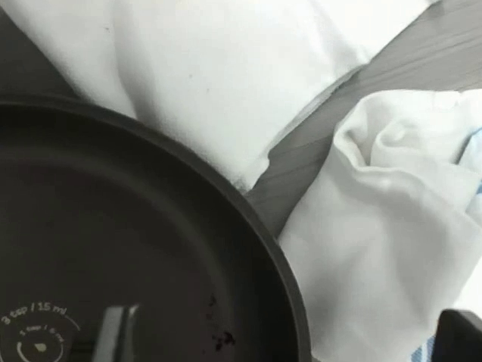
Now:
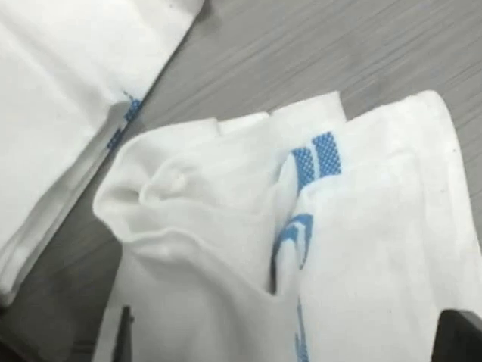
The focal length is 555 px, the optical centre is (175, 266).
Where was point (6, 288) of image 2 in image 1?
[249, 186]
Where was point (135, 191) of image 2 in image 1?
[360, 134]
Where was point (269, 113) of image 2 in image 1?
[461, 93]
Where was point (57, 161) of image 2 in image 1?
[304, 98]
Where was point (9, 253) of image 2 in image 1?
[258, 162]
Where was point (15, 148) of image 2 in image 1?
[278, 81]
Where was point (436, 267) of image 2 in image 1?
out of view
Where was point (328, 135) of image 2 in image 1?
out of view
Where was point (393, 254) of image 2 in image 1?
out of view
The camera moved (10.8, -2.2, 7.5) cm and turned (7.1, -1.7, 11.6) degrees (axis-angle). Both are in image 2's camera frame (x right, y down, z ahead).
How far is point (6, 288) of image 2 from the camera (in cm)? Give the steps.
In image 1: (249, 186)
Lens distortion: small
Without the rotation = (249, 186) rotated by (-7.1, 1.7, -11.6) degrees = (254, 240)
Shift in x = 254 − 6 = 248 px
Pixels from centre = 254 − 175 = 79 px
Depth = (focal length × move right − pixels from centre × move ahead) / shift = (555 × 10.8 − 79 × 7.5) / 248 = (5994 − 592.5) / 248 = 5401.5 / 248 = 21.8 cm
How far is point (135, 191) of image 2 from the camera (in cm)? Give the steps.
In image 1: (360, 134)
Lens distortion: small
Without the rotation = (360, 134) rotated by (-7.1, 1.7, -11.6) degrees = (350, 168)
Shift in x = 350 − 135 = 215 px
Pixels from centre = 350 − 175 = 175 px
Depth = (focal length × move right − pixels from centre × move ahead) / shift = (555 × 10.8 − 175 × 7.5) / 215 = (5994 − 1312.5) / 215 = 4681.5 / 215 = 21.8 cm
